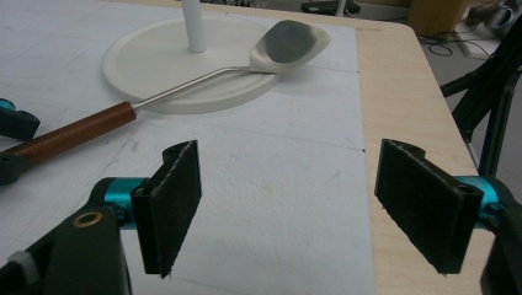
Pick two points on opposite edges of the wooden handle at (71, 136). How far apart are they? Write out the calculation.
Physical size ≈ 1.7 cm
Endpoints: (66, 125), (75, 145)
Apparent size = √((75 - 66)² + (145 - 125)²) = 22 px
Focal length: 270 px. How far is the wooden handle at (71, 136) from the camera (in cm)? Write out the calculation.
Depth = focal length · physical size / apparent size = 270 · 1.7 / 22 = 20.9 cm
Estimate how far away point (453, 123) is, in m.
0.277
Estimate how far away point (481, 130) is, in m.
1.204
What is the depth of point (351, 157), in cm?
21.7
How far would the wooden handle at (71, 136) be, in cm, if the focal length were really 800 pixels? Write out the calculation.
Depth = focal length · physical size / apparent size = 800 · 1.7 / 22 = 61.8 cm
